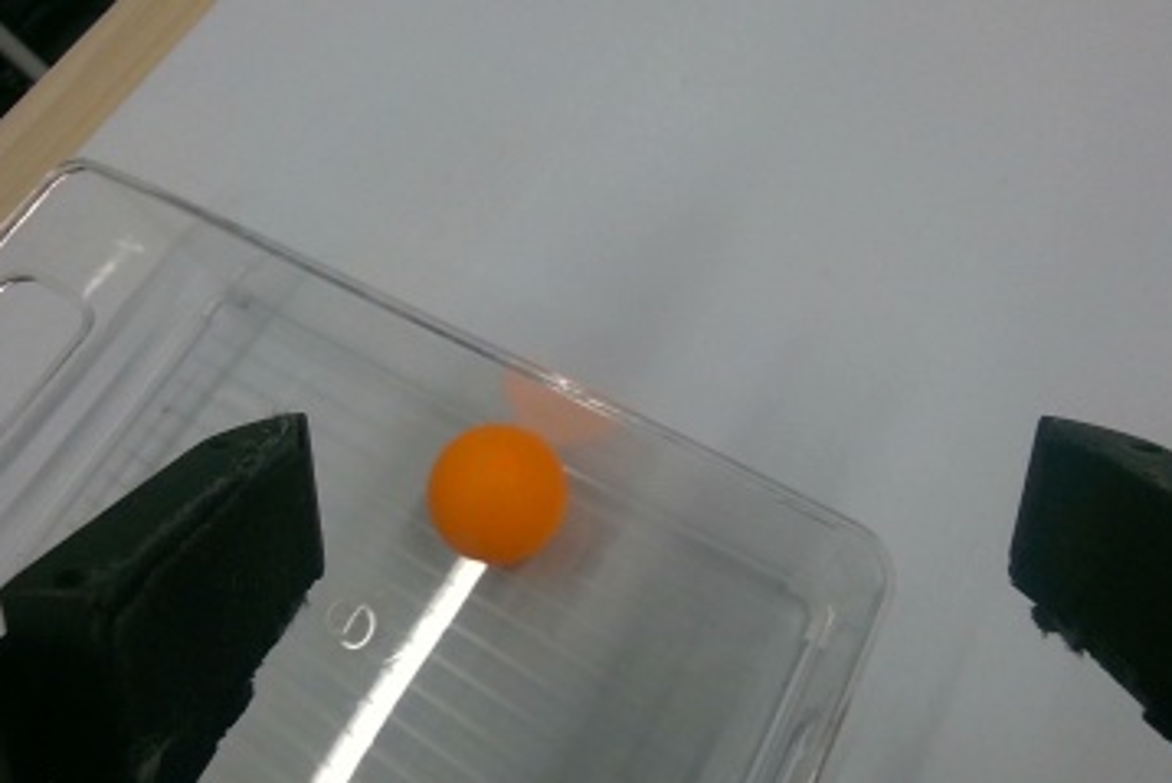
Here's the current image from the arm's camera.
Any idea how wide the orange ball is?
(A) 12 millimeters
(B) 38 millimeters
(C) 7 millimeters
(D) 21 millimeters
B

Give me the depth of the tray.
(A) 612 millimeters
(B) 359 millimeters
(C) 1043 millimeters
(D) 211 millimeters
D

